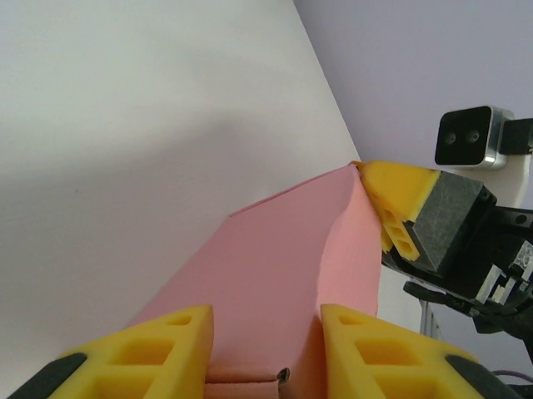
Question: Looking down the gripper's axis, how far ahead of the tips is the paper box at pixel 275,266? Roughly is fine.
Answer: roughly 4 cm

